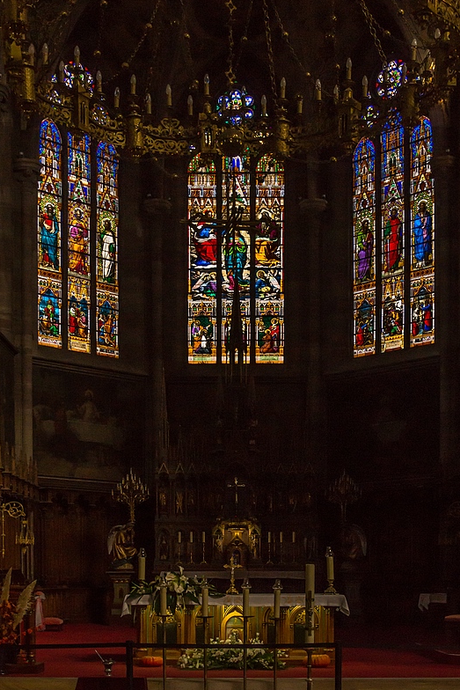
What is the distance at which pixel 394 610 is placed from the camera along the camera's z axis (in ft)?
85.5

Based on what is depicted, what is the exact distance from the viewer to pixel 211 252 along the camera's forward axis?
98.1 ft

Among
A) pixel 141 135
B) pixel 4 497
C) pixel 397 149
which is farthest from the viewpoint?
pixel 397 149

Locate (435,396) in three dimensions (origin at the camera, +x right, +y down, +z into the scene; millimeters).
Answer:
(4048, 1012, 26822)

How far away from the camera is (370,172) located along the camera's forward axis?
1145 inches

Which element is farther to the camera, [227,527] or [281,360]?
[281,360]

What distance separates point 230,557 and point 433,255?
7515 millimetres

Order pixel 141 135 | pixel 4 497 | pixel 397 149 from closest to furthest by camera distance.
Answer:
pixel 141 135, pixel 4 497, pixel 397 149

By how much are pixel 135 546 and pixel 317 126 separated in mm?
12922

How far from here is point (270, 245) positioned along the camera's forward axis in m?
30.0

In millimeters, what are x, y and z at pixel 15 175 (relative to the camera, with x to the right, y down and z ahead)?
(-4213, -3324, 26724)

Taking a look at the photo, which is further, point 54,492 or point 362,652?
point 54,492

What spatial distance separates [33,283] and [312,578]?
1508cm

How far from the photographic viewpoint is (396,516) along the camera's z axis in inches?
1056

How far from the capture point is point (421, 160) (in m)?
27.9

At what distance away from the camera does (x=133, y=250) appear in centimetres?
2951

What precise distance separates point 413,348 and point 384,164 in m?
4.14

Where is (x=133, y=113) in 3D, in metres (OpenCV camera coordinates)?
(-1.08, -2.58, 15.21)

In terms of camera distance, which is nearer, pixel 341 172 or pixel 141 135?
pixel 141 135

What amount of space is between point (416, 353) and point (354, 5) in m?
7.50

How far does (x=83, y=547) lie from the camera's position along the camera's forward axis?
1061 inches

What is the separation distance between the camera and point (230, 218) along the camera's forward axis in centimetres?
2181

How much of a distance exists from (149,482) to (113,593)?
11.1ft
